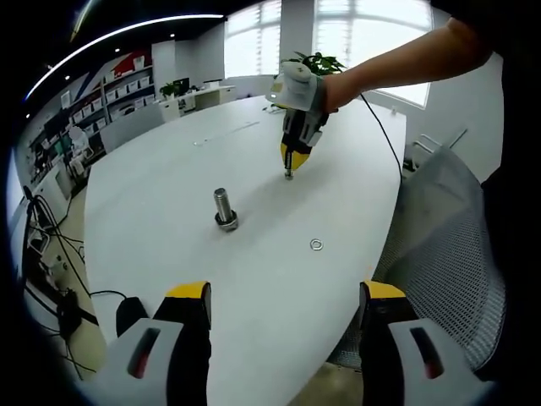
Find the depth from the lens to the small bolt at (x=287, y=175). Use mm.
375
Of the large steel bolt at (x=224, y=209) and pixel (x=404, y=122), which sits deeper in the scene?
pixel (x=404, y=122)
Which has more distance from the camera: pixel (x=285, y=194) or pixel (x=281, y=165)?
pixel (x=281, y=165)
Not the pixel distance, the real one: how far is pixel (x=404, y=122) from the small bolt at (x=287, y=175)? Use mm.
1426
